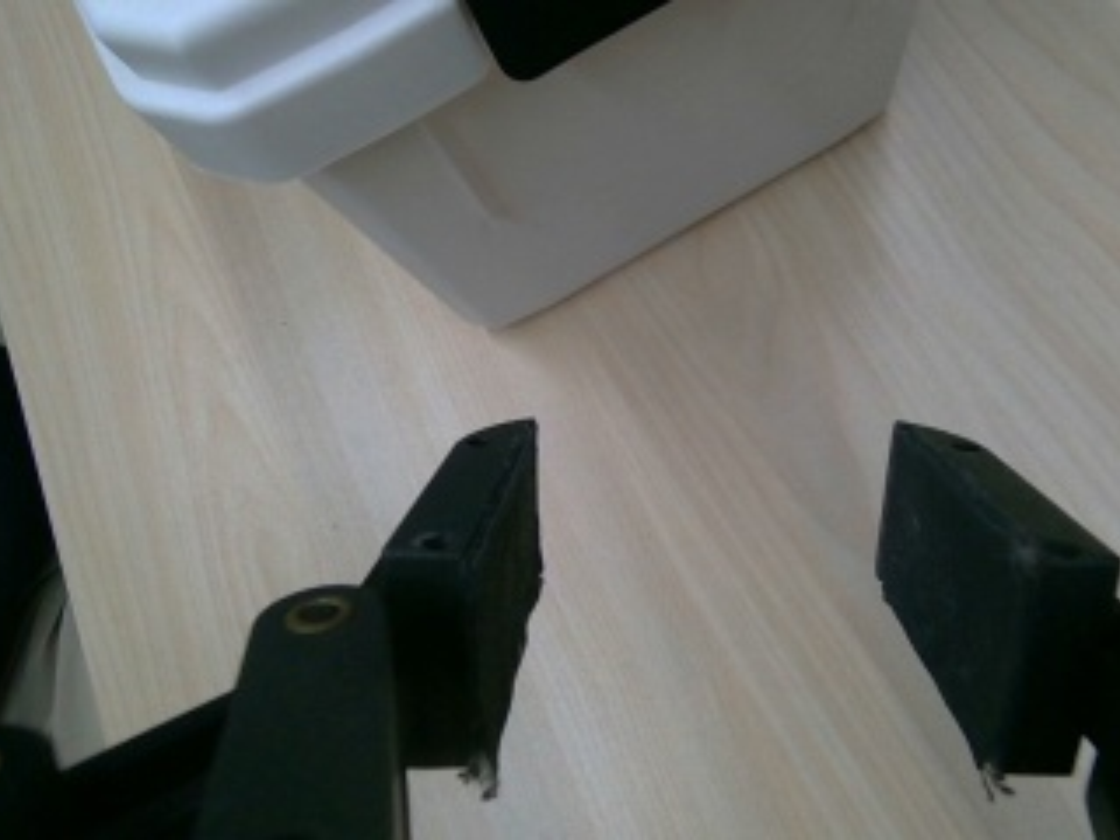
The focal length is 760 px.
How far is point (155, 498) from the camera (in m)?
0.257
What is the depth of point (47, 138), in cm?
30.4
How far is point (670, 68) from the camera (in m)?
0.169
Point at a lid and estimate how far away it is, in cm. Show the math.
Position in the image: (274, 82)
Opposite edges: (120, 91), (460, 91)
Apparent size = 460 - 120 = 340 px
Real size: about 5.3 cm
Distance = focal length * real size / apparent size = 760 * 5.3 / 340 = 11.8 cm
